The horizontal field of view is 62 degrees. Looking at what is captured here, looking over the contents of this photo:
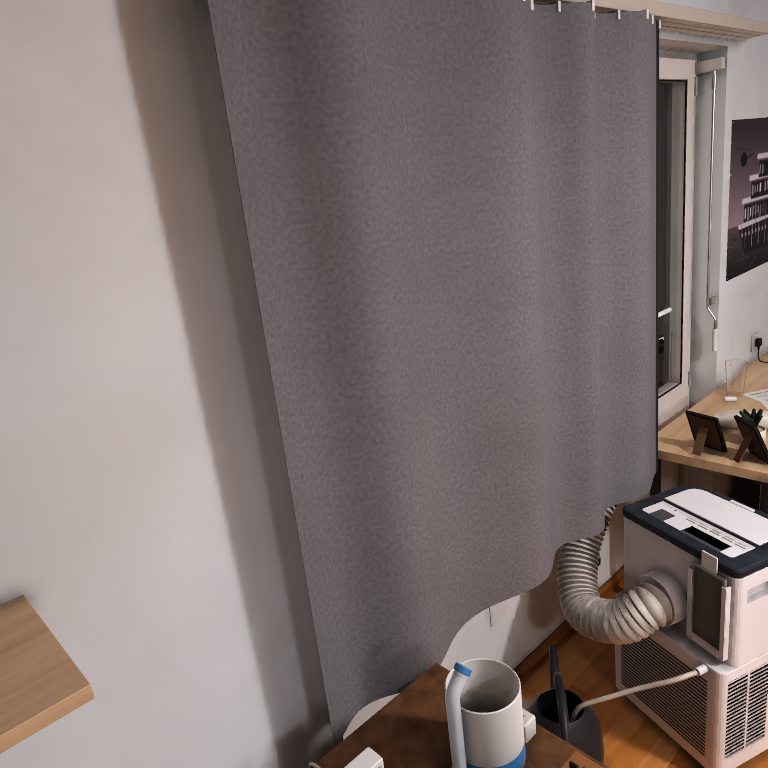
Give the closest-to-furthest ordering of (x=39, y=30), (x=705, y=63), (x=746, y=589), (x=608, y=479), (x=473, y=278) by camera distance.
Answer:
(x=39, y=30)
(x=473, y=278)
(x=746, y=589)
(x=608, y=479)
(x=705, y=63)

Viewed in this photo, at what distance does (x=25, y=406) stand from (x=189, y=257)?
1.173 ft

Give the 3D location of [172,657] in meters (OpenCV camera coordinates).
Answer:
(-0.397, 0.513, 1.208)

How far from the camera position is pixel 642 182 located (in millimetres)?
1905

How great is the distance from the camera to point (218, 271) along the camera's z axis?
1.163m

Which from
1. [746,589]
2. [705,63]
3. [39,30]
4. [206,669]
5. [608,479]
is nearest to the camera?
[39,30]

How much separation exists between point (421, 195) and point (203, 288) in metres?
0.514

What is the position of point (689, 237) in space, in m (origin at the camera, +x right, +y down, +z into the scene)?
(1.286, -0.617, 2.712)

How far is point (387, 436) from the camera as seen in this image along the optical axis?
52.18 inches

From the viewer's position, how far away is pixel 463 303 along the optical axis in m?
1.502

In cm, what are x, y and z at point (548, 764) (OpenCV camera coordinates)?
(31.0, 71.6, 121.2)

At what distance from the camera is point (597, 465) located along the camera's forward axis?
6.423 feet

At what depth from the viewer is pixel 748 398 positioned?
2.746 meters

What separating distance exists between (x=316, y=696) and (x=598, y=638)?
0.959 meters

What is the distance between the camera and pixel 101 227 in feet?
3.332

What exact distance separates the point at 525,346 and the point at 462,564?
1.902 ft

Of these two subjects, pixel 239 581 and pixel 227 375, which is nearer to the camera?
pixel 227 375

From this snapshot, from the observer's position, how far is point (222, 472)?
1226 millimetres

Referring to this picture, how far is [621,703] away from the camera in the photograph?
221.7 cm

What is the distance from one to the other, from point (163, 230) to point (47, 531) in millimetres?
523

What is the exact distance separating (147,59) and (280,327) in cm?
47.6

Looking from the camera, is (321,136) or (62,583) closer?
(62,583)

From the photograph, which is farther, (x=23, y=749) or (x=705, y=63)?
(x=705, y=63)
